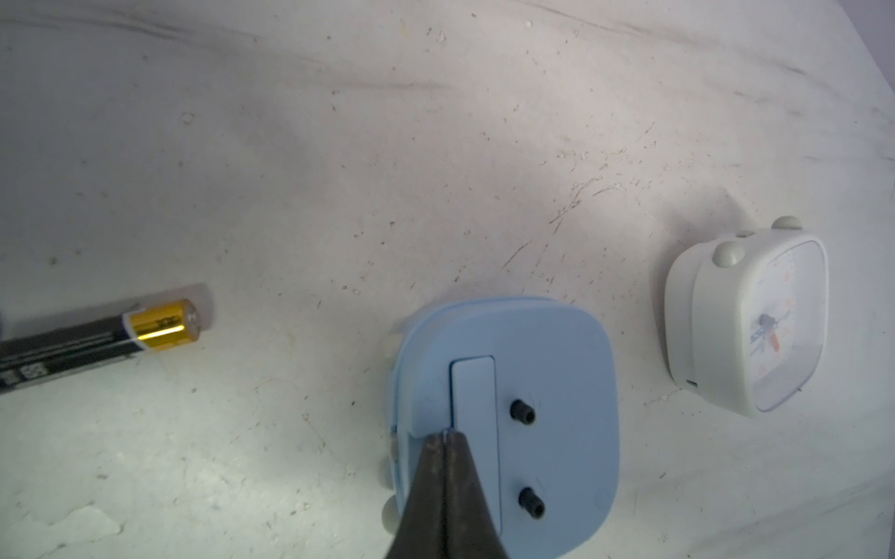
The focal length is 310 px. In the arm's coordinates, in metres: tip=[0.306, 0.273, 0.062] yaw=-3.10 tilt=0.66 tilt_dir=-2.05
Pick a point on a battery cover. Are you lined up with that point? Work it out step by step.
Battery cover: at (473, 387)
Going straight down, the gripper lands at: (406, 406)
Offset right in the picture ~ 0.011 m
Offset up in the picture ~ 0.016 m
Picture right, in the arm's axes = (cos(yaw), sin(yaw)) = (cos(-3.10), sin(-3.10)) = (-0.999, -0.042)
Picture up, in the arm's axes = (-sin(yaw), cos(yaw)) = (0.042, -0.999)
Move = offset right * picture right + offset up * picture up = 0.011 * (-0.999, -0.042) + 0.016 * (0.042, -0.999) = (-0.010, -0.016) m
New position = tip + move = (0.306, 0.273) + (-0.010, -0.016) = (0.296, 0.257) m
Length of the move = sqrt((-0.010)**2 + (-0.016)**2) = 0.019 m
Lined up (within 0.02 m)? 0.019 < 0.02, so yes
